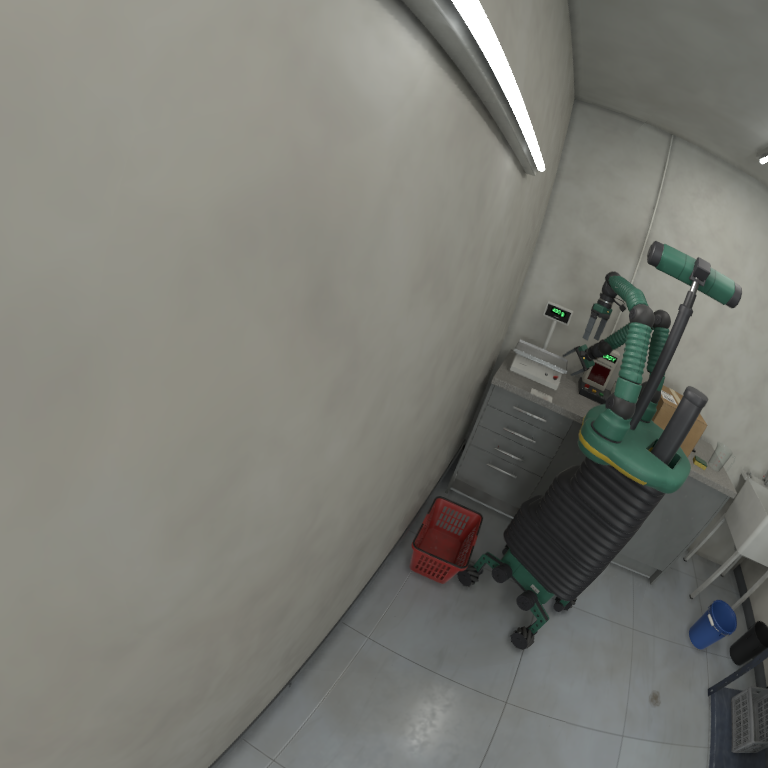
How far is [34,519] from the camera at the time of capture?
0.151m

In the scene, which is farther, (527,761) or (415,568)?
(415,568)

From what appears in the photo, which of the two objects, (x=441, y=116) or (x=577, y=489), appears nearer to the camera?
(x=441, y=116)

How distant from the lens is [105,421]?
0.632 feet

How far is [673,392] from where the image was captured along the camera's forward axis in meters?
1.725

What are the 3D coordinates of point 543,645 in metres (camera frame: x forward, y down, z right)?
(1.434, 1.345, 0.820)

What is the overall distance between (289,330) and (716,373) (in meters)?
2.690

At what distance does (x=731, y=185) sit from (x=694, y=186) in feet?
0.952

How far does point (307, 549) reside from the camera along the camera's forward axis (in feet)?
2.100

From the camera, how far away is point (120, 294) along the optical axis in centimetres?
17.3

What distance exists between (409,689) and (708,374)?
8.288 ft

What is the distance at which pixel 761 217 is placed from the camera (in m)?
1.253

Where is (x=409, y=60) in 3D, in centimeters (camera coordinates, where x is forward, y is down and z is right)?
(29.0, -35.1, 2.8)

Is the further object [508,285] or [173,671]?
[508,285]

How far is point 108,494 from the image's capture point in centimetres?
20.9

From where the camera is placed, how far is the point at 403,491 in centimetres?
129.7

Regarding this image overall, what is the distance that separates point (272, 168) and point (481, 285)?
2.976 ft

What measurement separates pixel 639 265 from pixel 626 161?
0.669 metres

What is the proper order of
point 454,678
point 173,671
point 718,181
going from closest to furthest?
point 173,671, point 454,678, point 718,181

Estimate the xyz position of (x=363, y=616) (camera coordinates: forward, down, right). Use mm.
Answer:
(1482, 1086, -96)

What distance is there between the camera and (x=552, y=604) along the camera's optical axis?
5.488ft

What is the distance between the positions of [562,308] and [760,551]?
88.07 inches

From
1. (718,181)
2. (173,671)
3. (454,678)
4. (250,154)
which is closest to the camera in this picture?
(250,154)
